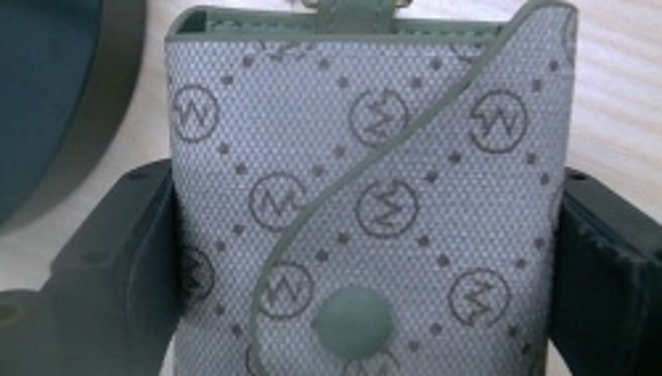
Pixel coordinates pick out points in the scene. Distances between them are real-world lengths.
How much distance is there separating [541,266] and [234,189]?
4.2 cm

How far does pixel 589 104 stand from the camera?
15.9 centimetres

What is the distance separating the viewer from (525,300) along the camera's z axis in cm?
7.7

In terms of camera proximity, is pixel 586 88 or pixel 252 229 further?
pixel 586 88

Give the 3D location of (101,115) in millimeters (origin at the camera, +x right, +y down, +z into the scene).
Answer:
(-61, -19, 150)

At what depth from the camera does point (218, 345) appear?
7.8cm

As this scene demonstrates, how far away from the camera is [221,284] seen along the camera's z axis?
77 mm

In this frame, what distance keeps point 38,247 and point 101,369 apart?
0.123 metres

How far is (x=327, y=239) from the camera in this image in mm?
73

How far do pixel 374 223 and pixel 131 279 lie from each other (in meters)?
0.030

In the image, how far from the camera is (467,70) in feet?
0.229

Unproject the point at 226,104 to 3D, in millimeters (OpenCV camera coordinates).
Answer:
(-13, -10, 71)

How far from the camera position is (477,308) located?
0.250 feet

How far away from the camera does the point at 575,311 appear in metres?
0.081

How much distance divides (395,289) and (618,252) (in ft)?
0.089

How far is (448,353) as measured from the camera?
7.7 cm

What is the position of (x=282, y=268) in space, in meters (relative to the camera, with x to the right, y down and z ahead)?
(-0.006, 0.010, 0.075)

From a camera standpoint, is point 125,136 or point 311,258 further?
point 125,136

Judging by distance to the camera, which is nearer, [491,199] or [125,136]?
[491,199]

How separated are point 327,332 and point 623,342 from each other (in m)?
0.036
